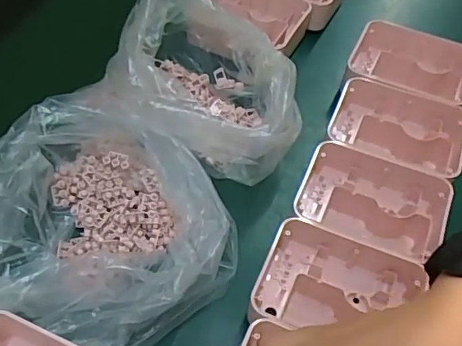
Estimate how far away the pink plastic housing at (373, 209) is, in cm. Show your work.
Opposite edges: (303, 178), (445, 228)
True span ≈ 14.4 cm
Span in the image = √((445 - 303)² + (228 - 178)²) = 151 px
Focal length ≈ 500 px
Distance from the camera = focal length · true span / span in the image = 500 · 14.4 / 151 = 47.7 cm
